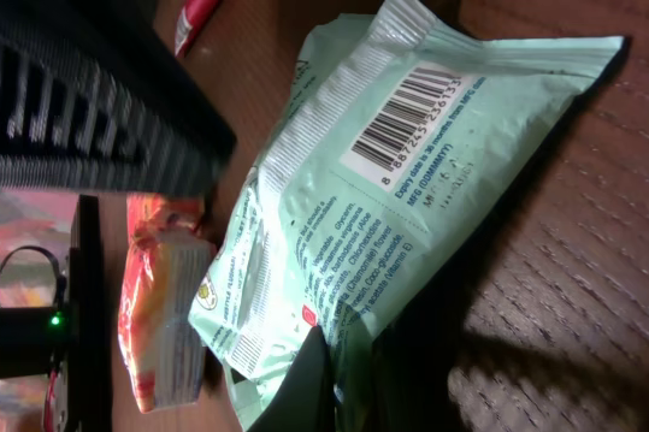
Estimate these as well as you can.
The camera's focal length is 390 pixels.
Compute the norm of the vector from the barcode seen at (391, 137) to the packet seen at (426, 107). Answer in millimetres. 9 mm
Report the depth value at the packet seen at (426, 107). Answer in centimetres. 7.4 cm
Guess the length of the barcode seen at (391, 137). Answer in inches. 1.0 in
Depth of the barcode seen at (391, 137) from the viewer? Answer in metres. 0.076 m
